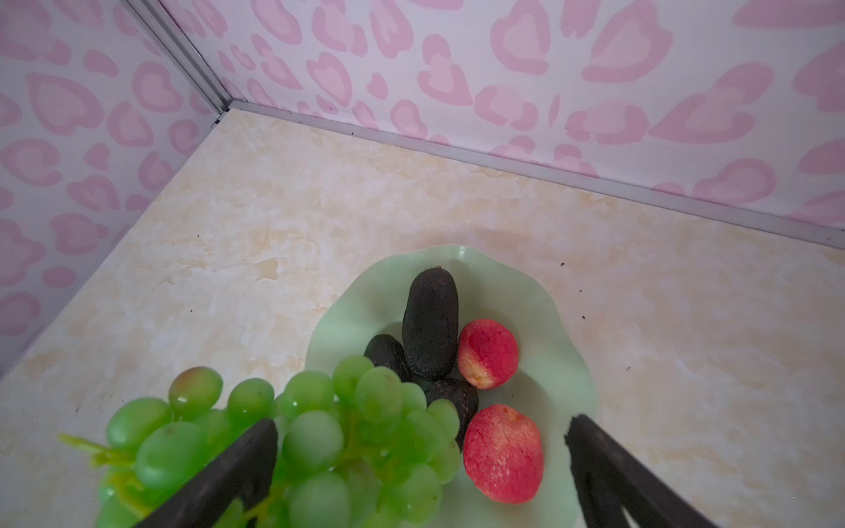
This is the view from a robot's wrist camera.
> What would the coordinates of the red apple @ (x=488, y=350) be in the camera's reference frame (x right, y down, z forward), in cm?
(5.5, 6.5, 23.7)
